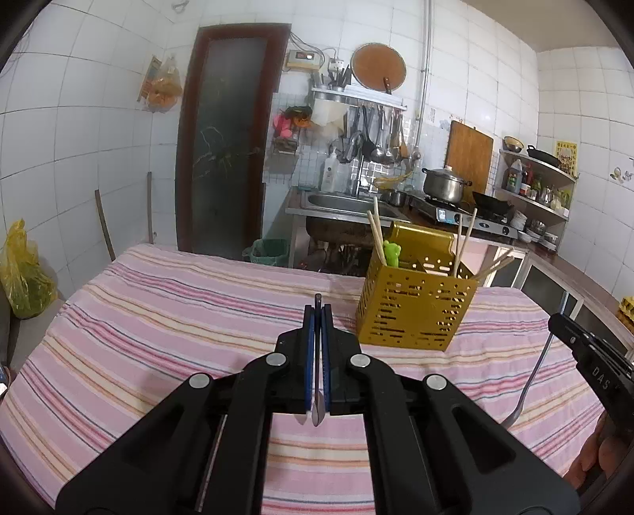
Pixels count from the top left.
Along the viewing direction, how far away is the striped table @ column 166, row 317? 0.30 m.
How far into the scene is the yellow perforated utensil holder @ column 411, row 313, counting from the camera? 0.31 m.
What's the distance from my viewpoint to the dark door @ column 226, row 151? 1.43 m.
